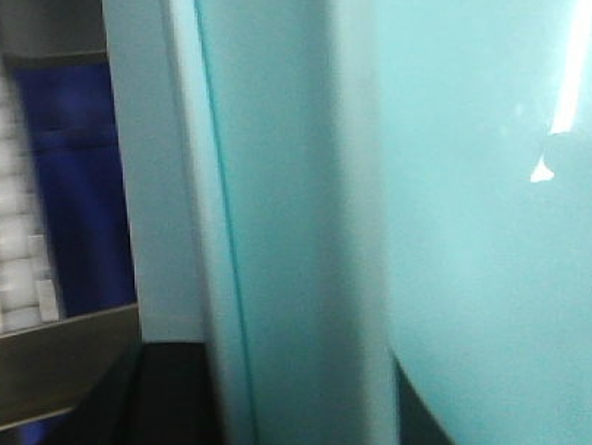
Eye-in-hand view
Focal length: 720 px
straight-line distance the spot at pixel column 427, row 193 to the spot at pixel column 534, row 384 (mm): 66
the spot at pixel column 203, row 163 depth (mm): 91
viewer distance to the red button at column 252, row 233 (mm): no red button visible
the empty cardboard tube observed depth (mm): empty cardboard tube not found
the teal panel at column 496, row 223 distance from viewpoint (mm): 198
